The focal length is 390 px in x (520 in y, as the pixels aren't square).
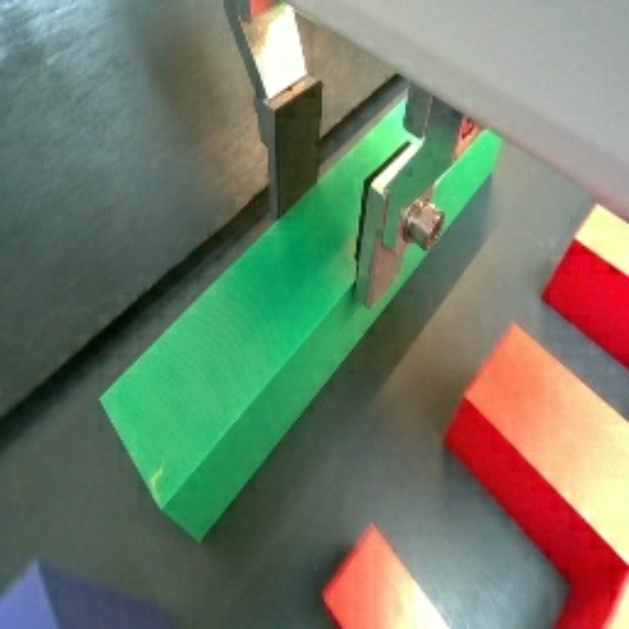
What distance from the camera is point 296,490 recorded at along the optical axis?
14.3 cm

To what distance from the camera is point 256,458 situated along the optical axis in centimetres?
14.7

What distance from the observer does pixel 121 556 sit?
0.136 meters

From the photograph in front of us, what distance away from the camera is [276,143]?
14.7cm

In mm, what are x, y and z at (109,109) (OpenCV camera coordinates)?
(-87, -69, 168)

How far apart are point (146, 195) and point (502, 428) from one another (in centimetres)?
16.1

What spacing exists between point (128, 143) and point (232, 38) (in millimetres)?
67

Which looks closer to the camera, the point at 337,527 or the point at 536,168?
the point at 337,527

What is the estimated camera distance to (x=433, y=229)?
0.118 meters

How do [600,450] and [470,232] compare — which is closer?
[600,450]

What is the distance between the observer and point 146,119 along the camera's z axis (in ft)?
0.574

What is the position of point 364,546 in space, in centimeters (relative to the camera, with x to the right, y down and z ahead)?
(1.6, 4.8, 10.6)

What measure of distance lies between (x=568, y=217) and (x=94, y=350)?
0.235m

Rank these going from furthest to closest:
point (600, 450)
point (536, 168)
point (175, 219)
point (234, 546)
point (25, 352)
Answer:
point (536, 168), point (175, 219), point (25, 352), point (234, 546), point (600, 450)

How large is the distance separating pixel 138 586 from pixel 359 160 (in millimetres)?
156

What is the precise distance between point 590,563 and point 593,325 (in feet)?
0.257

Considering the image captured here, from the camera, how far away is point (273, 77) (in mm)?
138

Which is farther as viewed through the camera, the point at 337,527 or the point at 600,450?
the point at 337,527

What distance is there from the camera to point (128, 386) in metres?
0.132

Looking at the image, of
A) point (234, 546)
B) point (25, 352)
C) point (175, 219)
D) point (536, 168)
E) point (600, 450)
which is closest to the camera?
point (600, 450)

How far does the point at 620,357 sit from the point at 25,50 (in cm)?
26.0

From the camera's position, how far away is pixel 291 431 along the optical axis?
6.01 inches

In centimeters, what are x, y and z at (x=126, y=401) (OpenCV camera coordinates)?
(-6.1, 2.2, 13.0)
